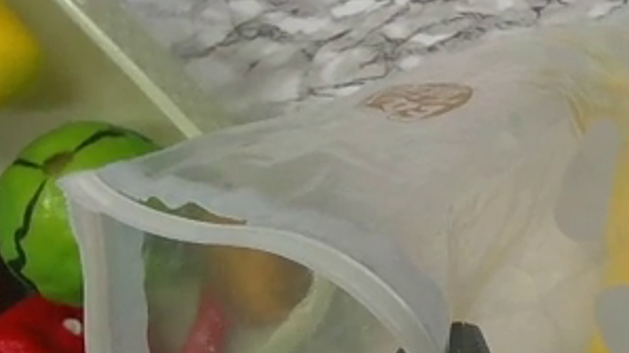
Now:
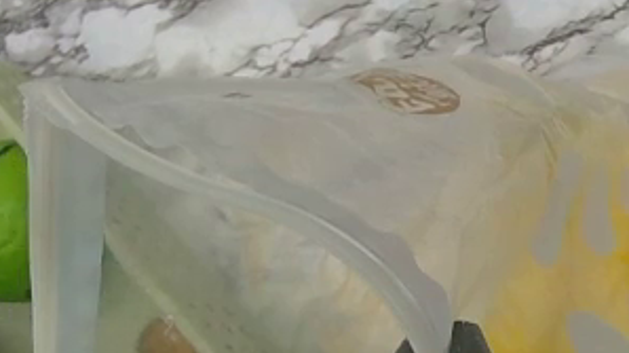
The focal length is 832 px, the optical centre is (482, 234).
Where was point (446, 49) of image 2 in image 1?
[580, 6]
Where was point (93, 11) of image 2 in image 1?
out of view
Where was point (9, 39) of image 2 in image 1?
out of view
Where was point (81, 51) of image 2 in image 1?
out of view
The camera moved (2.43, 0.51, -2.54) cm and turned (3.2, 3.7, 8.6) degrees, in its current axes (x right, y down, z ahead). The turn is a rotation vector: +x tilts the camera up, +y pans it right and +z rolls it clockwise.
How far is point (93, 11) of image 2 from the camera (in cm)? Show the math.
Same point in image 1: out of view, so can't triangulate
Depth by eye ~ 49.1 cm
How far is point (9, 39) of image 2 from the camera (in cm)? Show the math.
Same point in image 1: out of view, so can't triangulate
Depth by eye ~ 51.0 cm
